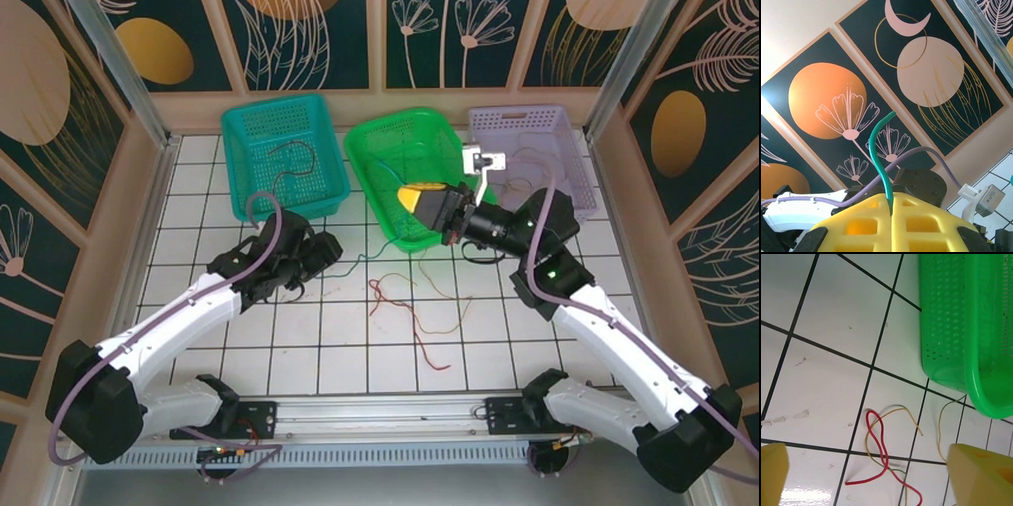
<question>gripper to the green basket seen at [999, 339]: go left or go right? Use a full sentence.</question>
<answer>Horizontally, the green basket seen at [999, 339] is offset from the gripper to the right.</answer>
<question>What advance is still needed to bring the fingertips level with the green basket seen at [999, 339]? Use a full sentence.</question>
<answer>For the fingertips to be even with the green basket seen at [999, 339], the arm must advance 31.8 centimeters.</answer>
